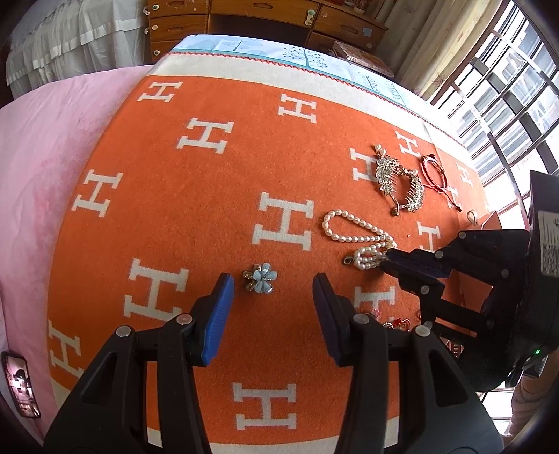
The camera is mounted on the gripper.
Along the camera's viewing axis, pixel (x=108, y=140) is 161mm out.
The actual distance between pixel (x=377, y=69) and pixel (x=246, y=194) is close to 862mm.
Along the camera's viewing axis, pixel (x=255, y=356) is 124mm out.
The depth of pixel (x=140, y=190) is 150mm.
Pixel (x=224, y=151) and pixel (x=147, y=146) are 76mm apart.
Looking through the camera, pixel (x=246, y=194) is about 169mm away.
